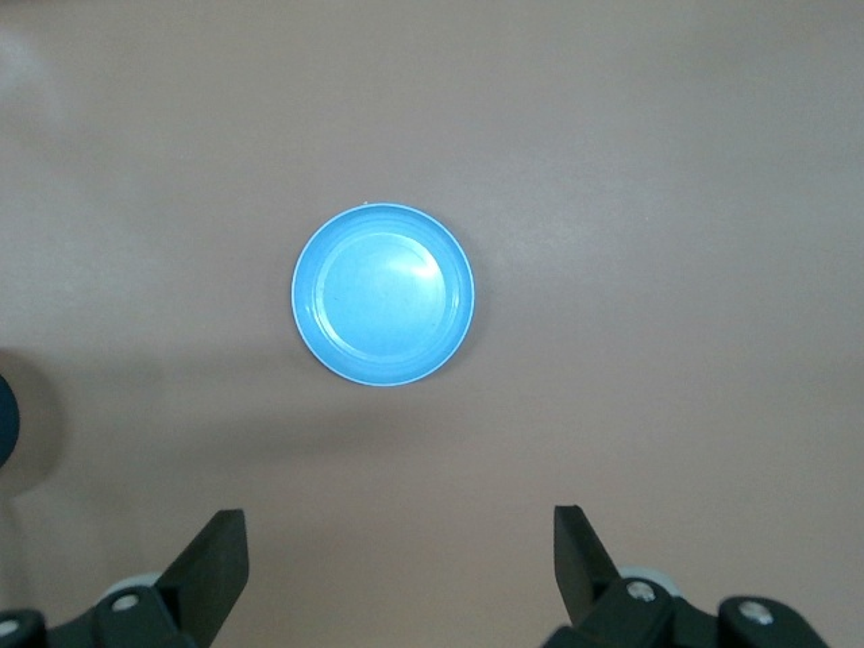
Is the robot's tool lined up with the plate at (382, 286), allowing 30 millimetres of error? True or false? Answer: False
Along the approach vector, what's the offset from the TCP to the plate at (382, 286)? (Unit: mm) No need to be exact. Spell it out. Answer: Four hundred twenty-six millimetres
